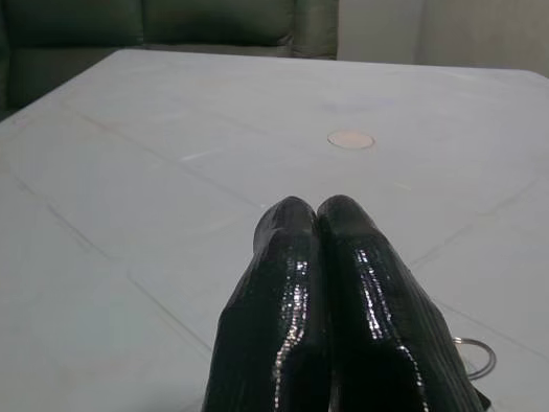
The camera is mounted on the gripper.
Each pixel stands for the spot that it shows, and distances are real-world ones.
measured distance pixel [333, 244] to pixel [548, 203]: 0.33m
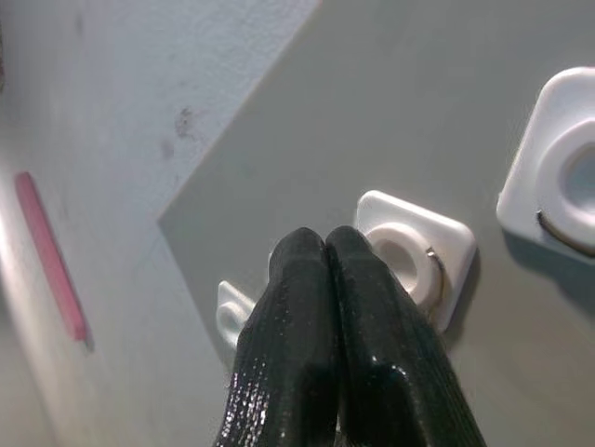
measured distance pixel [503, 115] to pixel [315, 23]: 0.08m
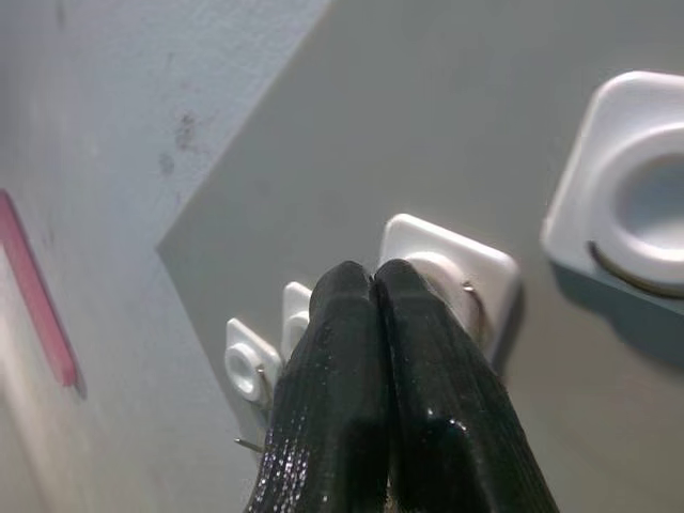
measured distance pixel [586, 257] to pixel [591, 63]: 0.04m
